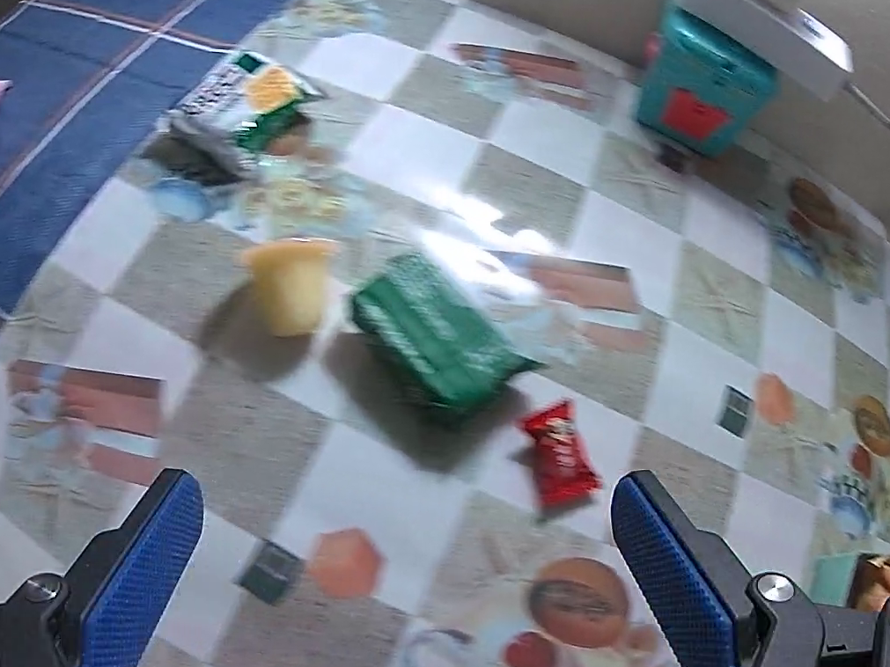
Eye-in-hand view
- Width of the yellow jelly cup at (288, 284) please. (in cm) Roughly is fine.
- Just about 4 cm.
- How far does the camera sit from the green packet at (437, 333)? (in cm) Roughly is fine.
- Looks like 23 cm.
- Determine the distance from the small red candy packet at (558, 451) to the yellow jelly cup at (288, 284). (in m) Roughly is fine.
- Best guess: 0.13 m.
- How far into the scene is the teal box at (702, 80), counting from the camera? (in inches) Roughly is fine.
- It's roughly 11 in from the lens.
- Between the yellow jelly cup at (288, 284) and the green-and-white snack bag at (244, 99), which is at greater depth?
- The green-and-white snack bag, it's more distant.
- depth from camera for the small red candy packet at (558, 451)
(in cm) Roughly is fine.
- It's 22 cm away.
